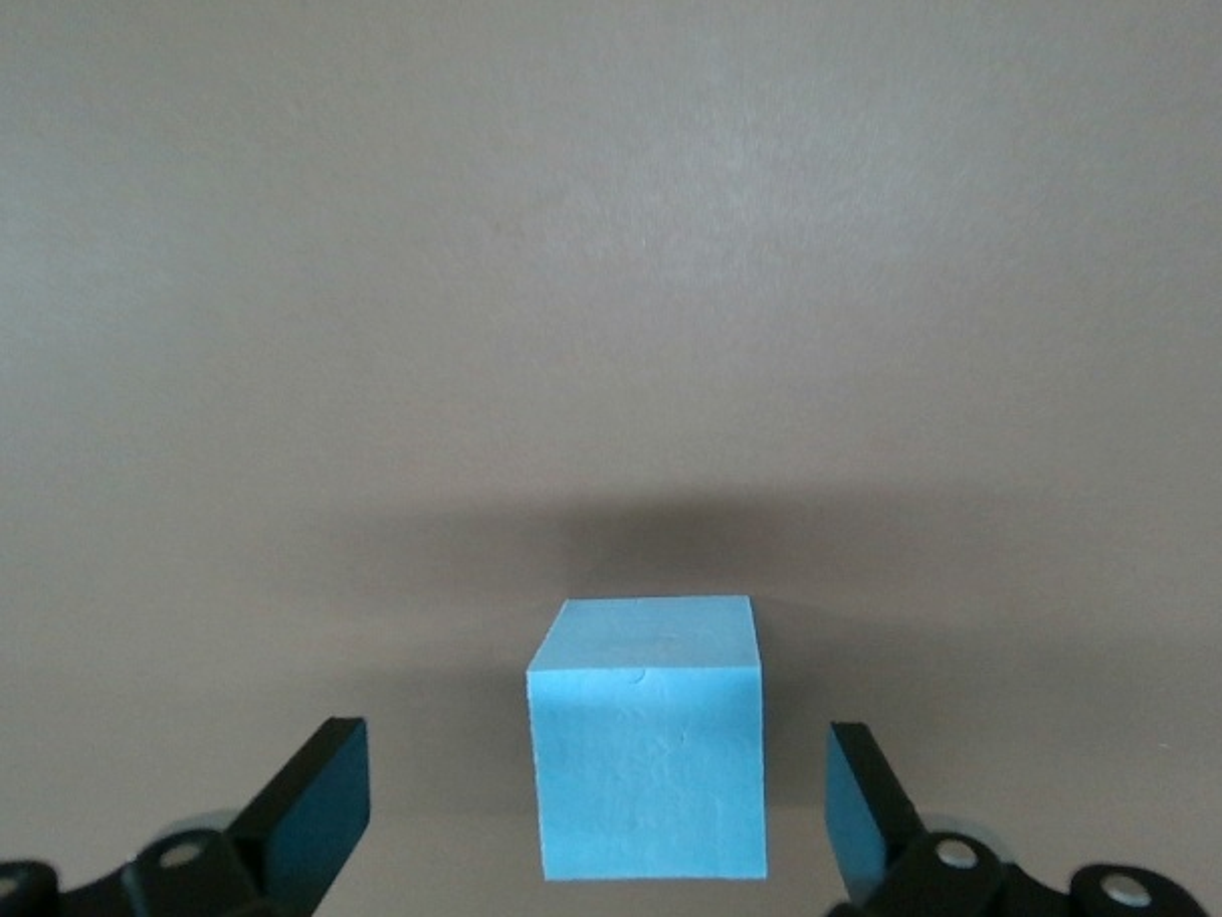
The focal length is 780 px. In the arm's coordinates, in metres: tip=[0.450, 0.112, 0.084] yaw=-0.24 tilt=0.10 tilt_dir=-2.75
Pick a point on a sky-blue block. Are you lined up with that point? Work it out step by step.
Sky-blue block: at (646, 686)
Going straight down, the gripper lands at: (611, 697)
Error right in the image ≈ 0.009 m
Error up in the image ≈ 0.003 m
Image right, in the arm's axes = (cos(yaw), sin(yaw)) = (cos(-0.24), sin(-0.24)) = (0.971, -0.238)
Image up, in the arm's axes = (-sin(yaw), cos(yaw)) = (0.238, 0.971)
Move = error right * image right + error up * image up = 0.009 * (0.971, -0.238) + 0.003 * (0.238, 0.971) = (0.009, 0.001) m
New position = tip + move = (0.450, 0.112) + (0.009, 0.001) = (0.459, 0.113) m
Distance to move = sqrt(0.009^2 + 0.001^2) = 0.009 m
Lined up (within 0.02 m)? 0.009 < 0.02, so yes
